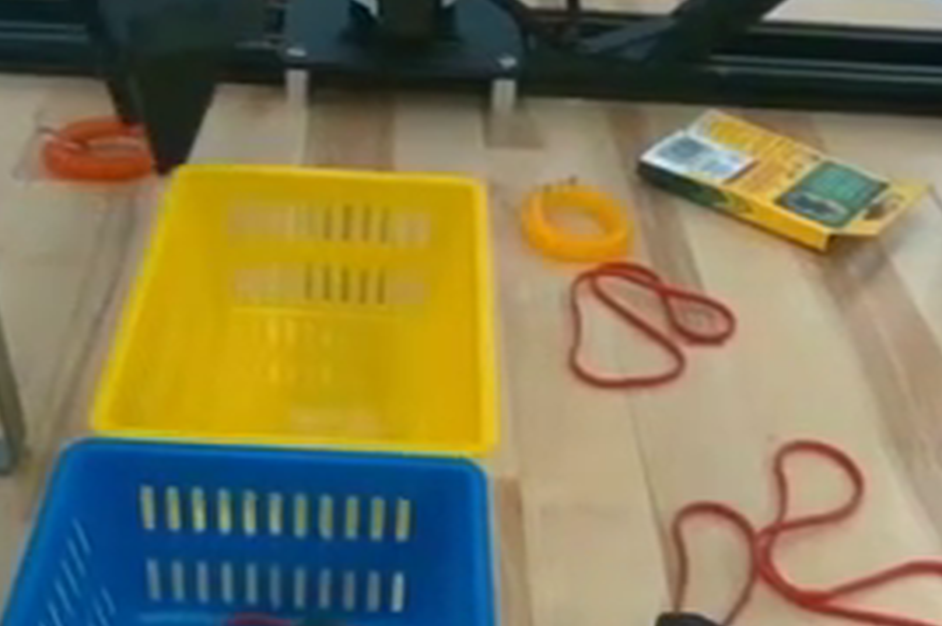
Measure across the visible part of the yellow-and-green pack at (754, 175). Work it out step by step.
Actual size ≈ 11.2 cm
Edges: (661, 141), (888, 224)
Size in pixels = √((888 − 661)² + (224 − 141)²) = 242 px
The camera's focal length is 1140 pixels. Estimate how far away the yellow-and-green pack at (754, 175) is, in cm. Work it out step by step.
Depth = focal length × actual size ÷ size in pixels = 1140 × 11.2 ÷ 242 = 52.8 cm
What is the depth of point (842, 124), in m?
0.60
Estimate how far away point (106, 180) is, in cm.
52.0
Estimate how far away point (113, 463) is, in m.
0.30
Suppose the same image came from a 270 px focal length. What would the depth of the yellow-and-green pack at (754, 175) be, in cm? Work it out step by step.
Depth = focal length × actual size ÷ size in pixels = 270 × 11.2 ÷ 242 = 12.5 cm
